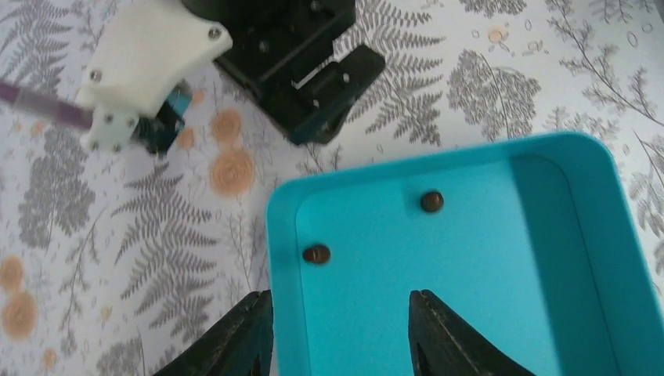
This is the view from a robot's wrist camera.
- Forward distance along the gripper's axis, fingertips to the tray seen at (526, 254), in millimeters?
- about 105 mm
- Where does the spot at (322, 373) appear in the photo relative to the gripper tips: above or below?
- below
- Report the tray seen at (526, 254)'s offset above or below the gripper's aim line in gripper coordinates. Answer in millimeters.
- down by 58 mm
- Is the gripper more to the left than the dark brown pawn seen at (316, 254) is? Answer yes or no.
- no
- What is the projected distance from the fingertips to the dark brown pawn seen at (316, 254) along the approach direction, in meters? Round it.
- about 0.12 m
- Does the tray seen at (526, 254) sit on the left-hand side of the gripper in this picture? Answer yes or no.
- no
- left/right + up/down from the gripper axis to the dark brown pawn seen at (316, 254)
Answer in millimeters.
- left by 15 mm, down by 70 mm
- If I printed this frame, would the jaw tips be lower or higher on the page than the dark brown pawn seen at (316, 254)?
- lower
